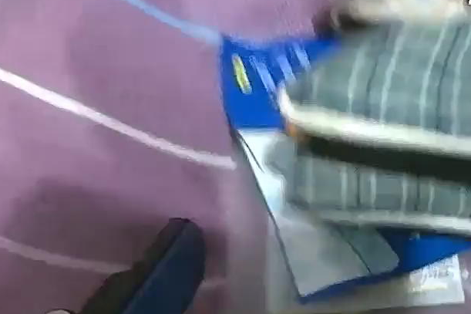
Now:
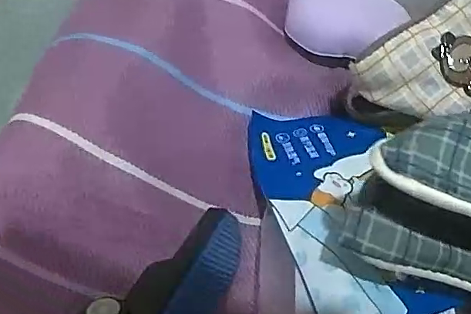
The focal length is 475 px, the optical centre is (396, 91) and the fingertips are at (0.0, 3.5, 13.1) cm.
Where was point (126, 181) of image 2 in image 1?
[83, 127]
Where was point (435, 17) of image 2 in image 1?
out of view
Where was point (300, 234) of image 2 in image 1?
[273, 174]
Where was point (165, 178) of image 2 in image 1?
[126, 120]
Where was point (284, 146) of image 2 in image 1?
[260, 72]
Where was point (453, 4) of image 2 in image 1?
out of view
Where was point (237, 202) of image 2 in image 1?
[206, 140]
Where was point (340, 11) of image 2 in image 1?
out of view
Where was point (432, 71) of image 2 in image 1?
out of view
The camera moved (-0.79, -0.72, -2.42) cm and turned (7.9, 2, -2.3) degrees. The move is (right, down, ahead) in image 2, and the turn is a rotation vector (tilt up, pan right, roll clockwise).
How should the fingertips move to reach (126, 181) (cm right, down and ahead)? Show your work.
Match in image 1: (83, 127)
Lens distortion: too large to triangulate
Depth: about 12.4 cm
Right of the camera: about -8.1 cm
Down from the camera: about 2.7 cm
From the fingertips = (right, down, depth) - fingertips = (-8.1, 2.7, 12.4) - (0.0, 3.5, 13.1) = (-8.1, -0.8, -0.7) cm
Is that point where the fingertips would close? no
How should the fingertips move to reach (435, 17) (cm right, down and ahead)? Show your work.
Match in image 1: out of view, so can't triangulate
Depth: about 18.7 cm
Right of the camera = (x - centre x) * depth / focal length = (435 - 396) * 18.7 / 475 = 1.5 cm
Down from the camera = (y - centre y) * depth / focal length = (17 - 91) * 18.7 / 475 = -2.9 cm
From the fingertips = (right, down, depth) - fingertips = (1.5, -2.9, 18.7) - (0.0, 3.5, 13.1) = (1.5, -6.4, 5.6) cm
Is that point where the fingertips would close? no
